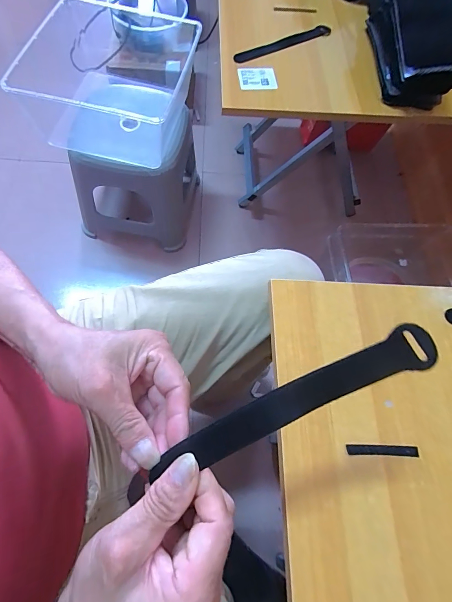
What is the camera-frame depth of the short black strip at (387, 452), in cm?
31.1
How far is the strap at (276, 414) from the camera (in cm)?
20.1
